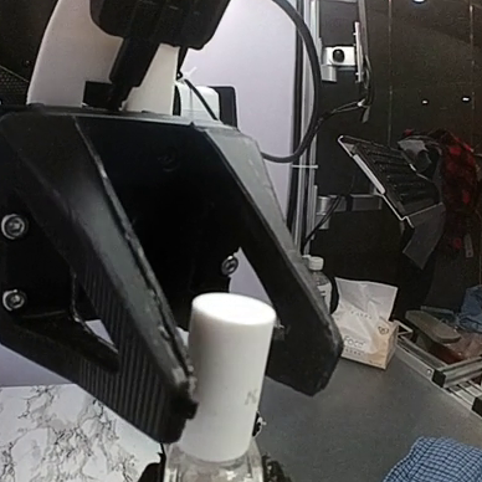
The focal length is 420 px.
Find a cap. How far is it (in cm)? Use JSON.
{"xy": [231, 326], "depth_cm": 7.1}
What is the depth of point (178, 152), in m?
0.128
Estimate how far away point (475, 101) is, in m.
2.506
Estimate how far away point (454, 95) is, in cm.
245.4
